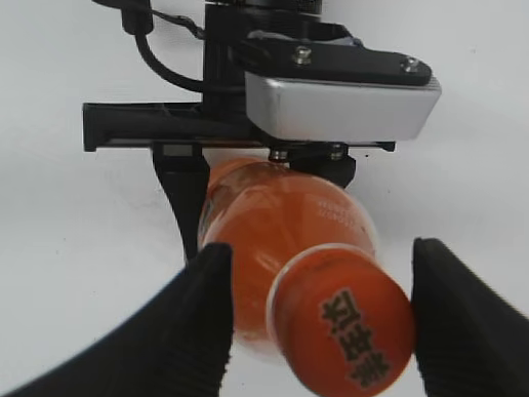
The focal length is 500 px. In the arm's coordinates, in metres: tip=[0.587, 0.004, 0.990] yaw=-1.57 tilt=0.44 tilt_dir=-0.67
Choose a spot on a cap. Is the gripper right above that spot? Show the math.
Cap: at (351, 334)
Spot straight below the gripper: (326, 282)
Offset right in the image: about 0.000 m
Offset up in the image: about -0.007 m
Image right, in the arm's axes = (cos(yaw), sin(yaw)) = (cos(-1.57), sin(-1.57)) = (0.001, -1.000)
Image up, in the arm's axes = (-sin(yaw), cos(yaw)) = (1.000, 0.001)
Move = offset right * image right + offset up * image up = 0.000 * (0.001, -1.000) + (-0.007) * (1.000, 0.001) = (-0.007, 0.000) m
Target = tip + move = (0.587, 0.004) + (-0.007, 0.000) = (0.580, 0.004) m
Distance to move = sqrt((-0.007)^2 + 0.000^2) = 0.007 m
Lined up (within 0.02 m)? 0.007 < 0.02, so yes
